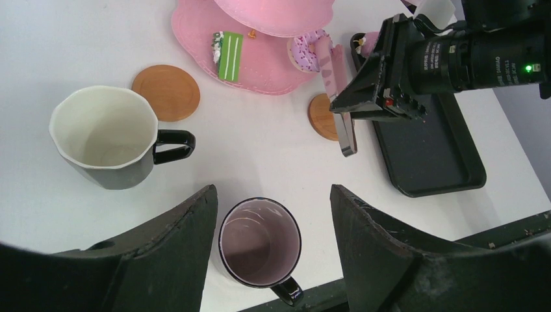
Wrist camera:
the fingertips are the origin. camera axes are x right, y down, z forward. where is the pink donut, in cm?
[3.9, -16.1, 24.8]
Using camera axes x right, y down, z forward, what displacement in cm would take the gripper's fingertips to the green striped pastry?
[-6.4, -18.4, 25.9]
